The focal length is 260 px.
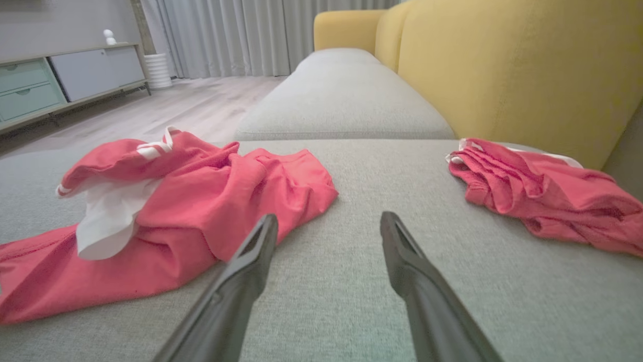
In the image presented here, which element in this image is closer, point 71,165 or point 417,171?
point 417,171

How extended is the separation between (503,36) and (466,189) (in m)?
0.417

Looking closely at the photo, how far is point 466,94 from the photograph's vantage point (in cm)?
62.1

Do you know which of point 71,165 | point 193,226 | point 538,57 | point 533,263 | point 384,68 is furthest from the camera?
point 384,68

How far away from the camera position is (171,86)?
3230 millimetres

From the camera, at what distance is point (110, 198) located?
173mm

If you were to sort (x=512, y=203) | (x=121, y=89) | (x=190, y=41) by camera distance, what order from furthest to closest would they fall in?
(x=190, y=41)
(x=121, y=89)
(x=512, y=203)

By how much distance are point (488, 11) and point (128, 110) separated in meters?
2.678

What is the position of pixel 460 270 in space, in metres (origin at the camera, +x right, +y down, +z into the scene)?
(0.106, 0.068, 0.188)

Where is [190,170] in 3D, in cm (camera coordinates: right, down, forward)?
(-10.3, -0.8, 20.3)

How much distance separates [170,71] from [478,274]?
4358mm

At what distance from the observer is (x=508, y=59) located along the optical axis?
1.609 ft

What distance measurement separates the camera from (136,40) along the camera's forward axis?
9.587ft

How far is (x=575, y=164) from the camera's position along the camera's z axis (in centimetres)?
29.1

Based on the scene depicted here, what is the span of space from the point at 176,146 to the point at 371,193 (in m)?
0.187

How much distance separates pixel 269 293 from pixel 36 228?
0.261 metres

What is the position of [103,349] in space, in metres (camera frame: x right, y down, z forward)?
(-0.138, 0.106, 0.150)

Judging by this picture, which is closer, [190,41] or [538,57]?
[538,57]

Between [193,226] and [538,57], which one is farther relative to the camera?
[538,57]

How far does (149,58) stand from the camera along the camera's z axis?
9.305 ft

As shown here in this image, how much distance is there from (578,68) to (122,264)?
72.1 cm

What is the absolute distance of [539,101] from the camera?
19.31 inches

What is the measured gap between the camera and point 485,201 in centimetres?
24.4
